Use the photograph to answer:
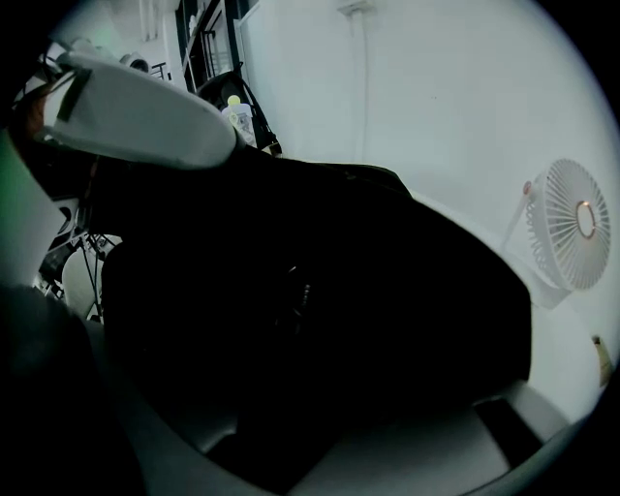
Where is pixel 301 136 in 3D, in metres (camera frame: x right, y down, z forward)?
(-0.028, -0.409, 0.492)

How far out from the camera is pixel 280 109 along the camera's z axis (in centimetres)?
46.7

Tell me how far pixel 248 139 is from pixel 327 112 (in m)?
0.26

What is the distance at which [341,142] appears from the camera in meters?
0.41

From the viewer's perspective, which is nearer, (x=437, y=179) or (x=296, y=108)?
(x=437, y=179)

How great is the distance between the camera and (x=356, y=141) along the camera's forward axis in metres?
0.37

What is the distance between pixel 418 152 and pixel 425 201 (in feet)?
0.45

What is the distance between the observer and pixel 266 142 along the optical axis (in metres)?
0.58

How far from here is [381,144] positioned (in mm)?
328

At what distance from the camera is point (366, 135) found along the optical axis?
0.34 metres

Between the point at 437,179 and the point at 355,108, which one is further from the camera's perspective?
the point at 355,108

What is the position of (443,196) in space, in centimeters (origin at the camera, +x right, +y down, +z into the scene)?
(33.0, -11.4, 27.8)

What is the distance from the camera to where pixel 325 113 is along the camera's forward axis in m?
0.38

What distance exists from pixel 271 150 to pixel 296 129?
0.16 meters

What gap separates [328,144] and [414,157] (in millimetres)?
274

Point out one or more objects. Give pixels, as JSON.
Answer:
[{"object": "faint glint", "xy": [295, 290]}]

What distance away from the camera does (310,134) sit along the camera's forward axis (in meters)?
0.46
